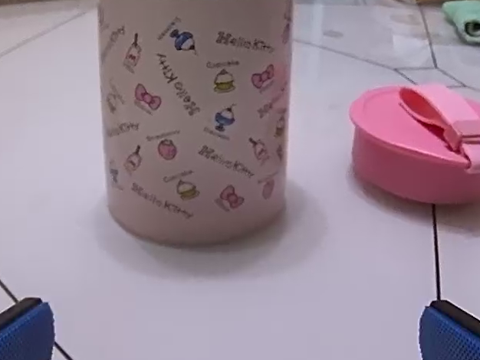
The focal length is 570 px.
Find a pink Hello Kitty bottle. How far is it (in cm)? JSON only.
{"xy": [197, 119], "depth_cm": 21.6}
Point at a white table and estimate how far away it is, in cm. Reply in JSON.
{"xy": [218, 296], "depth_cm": 21.8}
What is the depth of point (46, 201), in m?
0.271
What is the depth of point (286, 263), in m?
0.235
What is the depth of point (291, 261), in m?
0.237
